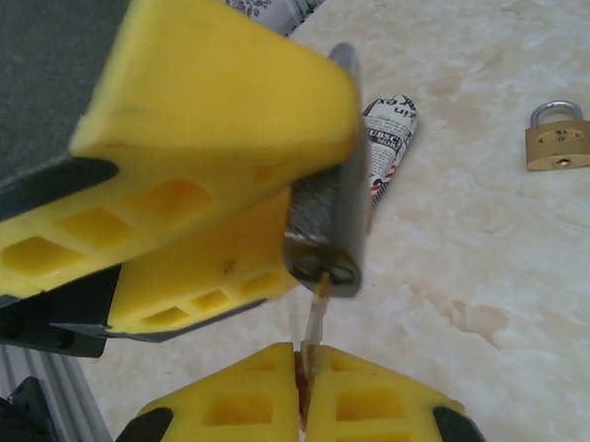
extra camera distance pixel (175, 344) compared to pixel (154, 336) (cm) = 29.8
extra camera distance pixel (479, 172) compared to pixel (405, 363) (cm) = 6.5
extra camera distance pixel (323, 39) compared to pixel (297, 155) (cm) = 57.9
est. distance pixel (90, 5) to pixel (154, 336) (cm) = 7.8
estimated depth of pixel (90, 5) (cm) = 5.7
